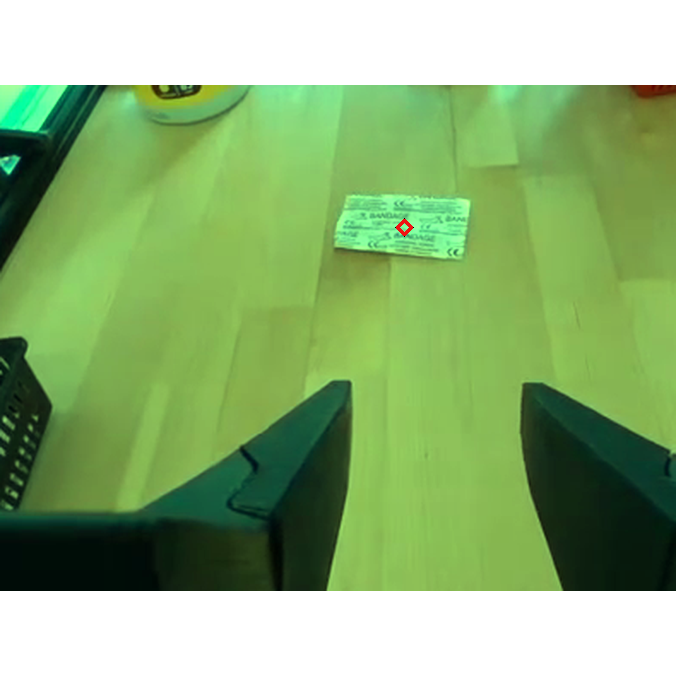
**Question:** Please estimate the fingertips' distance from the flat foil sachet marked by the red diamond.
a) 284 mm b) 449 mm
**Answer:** a

